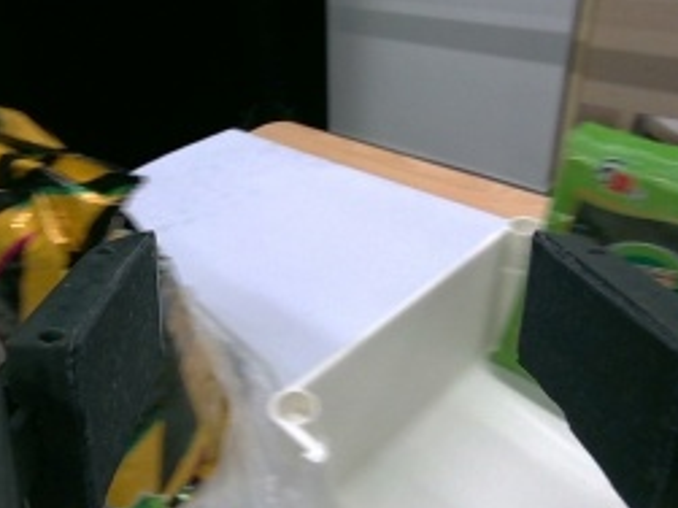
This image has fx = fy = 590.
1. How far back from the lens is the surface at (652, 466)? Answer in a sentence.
It's about 7.6cm away.
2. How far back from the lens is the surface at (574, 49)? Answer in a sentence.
It's about 136.7cm away.
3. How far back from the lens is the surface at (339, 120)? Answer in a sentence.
It's about 186.2cm away.
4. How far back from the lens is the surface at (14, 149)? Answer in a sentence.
It's about 18.0cm away.
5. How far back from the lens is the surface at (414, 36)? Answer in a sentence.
It's about 156.3cm away.
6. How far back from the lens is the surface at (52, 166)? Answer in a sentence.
It's about 17.1cm away.
